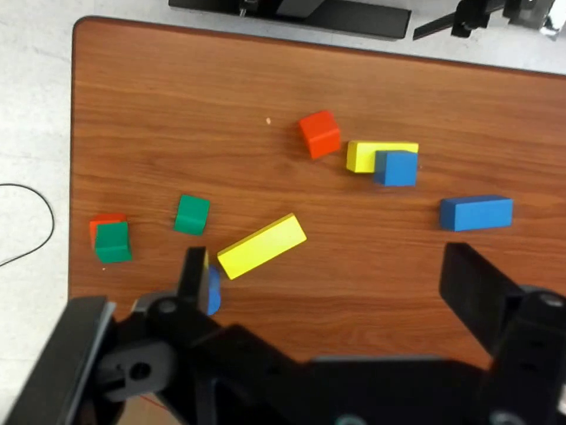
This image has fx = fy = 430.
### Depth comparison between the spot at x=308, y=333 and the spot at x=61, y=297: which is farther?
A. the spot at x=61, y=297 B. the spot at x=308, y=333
A.

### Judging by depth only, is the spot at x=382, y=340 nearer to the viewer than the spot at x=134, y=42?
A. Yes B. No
B.

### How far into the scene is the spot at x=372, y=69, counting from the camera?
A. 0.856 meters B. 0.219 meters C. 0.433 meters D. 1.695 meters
C.

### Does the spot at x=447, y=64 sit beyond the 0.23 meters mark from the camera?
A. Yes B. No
A.

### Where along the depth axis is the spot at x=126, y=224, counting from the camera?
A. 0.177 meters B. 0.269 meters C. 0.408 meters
C.

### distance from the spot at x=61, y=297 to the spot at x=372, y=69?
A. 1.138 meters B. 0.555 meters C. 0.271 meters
A.

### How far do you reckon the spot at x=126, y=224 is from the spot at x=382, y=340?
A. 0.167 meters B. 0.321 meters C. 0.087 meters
B.

